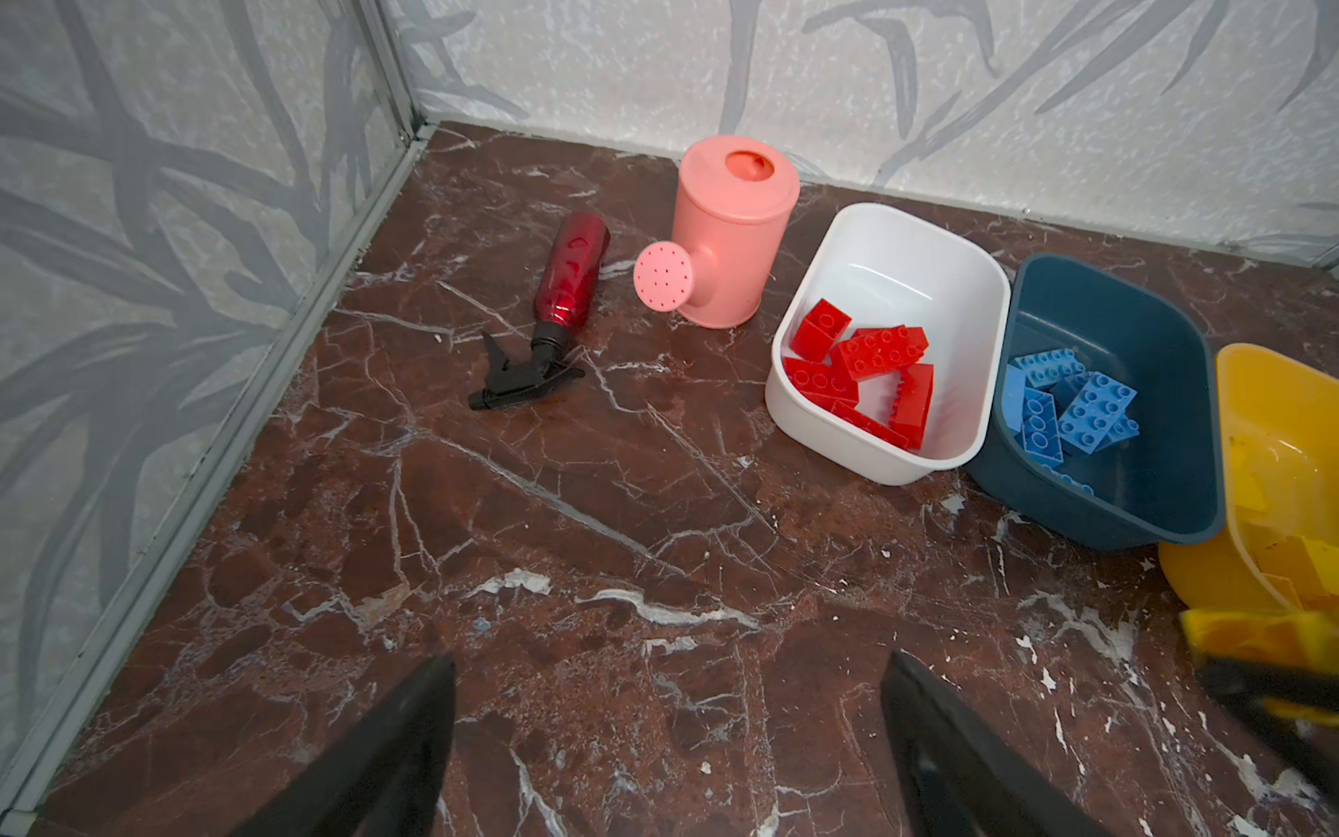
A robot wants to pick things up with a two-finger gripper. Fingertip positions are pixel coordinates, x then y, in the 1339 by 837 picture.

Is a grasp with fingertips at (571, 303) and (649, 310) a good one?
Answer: No

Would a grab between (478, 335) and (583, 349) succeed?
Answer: Yes

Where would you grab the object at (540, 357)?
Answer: [[527, 315], [600, 327]]

